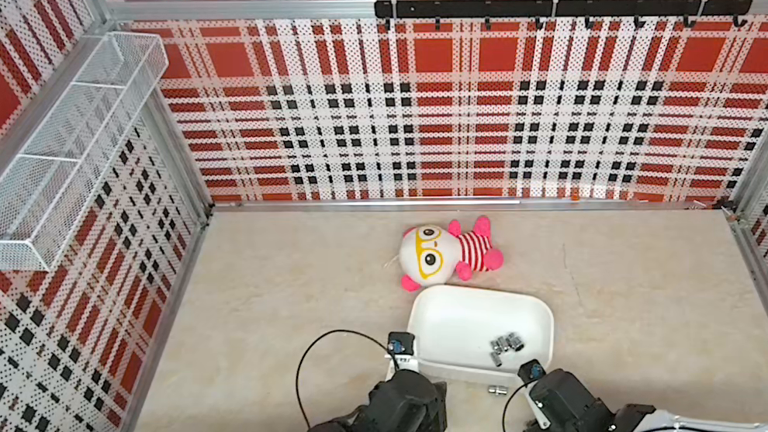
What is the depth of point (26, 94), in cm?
76.5
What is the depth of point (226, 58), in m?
1.00
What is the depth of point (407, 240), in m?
1.08
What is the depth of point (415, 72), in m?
1.04
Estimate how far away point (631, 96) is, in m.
1.09
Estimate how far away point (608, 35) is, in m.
0.99
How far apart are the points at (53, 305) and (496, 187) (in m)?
0.85
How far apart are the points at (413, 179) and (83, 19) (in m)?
0.65
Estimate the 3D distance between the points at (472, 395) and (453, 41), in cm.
61.1
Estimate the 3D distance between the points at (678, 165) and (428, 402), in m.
0.85
